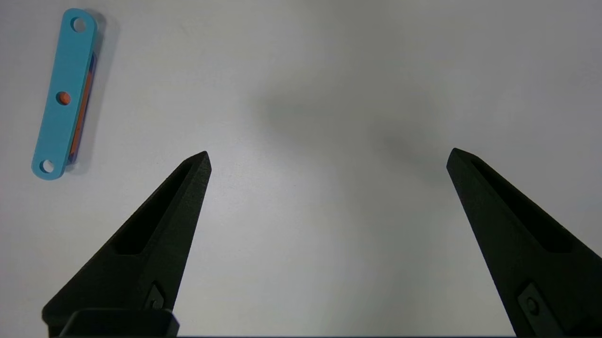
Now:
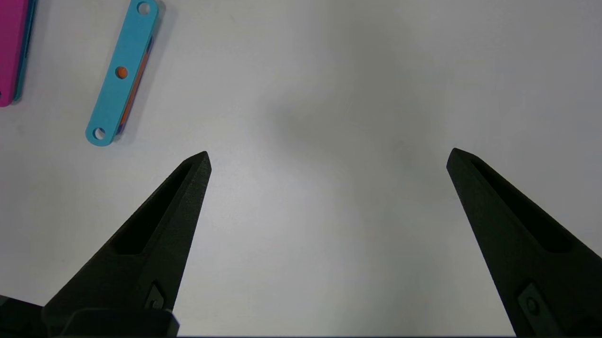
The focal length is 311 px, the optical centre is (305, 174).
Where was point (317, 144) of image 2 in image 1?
[288, 155]
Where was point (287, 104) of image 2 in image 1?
[251, 115]
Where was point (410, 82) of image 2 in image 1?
[384, 80]
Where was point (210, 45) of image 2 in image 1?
[160, 59]
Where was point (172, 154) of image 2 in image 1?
[132, 180]
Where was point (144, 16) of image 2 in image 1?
[80, 33]
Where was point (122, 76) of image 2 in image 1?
[65, 101]
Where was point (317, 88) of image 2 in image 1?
[283, 95]
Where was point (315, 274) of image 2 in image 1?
[299, 291]
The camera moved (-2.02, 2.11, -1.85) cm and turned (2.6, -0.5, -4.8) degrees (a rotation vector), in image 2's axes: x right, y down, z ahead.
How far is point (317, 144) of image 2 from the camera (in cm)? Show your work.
In image 1: (288, 155)
Lens distortion: small
With the camera's turn undone = (288, 155) rotated by (-2.6, 0.5, 4.8) degrees = (292, 168)
Parallax in x = 292 - 317 = -25 px
Pixels from centre = 292 - 305 = -13 px
Depth = (focal length · move right - pixels from centre · move ahead) / parallax = (311 · (-2.02) - (-13) · (-1.85)) / (-25) = (-628.22 - 24.05) / (-25) = -652.27 / (-25) = 26.1 cm
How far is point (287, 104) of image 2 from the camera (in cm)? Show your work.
In image 1: (251, 115)
Lens distortion: small
With the camera's turn undone = (251, 115) rotated by (-2.6, 0.5, 4.8) degrees = (259, 125)
Parallax in x = 259 - 287 = -28 px
Pixels from centre = 259 - 305 = -46 px
Depth = (focal length · move right - pixels from centre · move ahead) / parallax = (311 · (-2.02) - (-46) · (-1.85)) / (-28) = (-628.22 - 85.1) / (-28) = -713.32 / (-28) = 25.5 cm
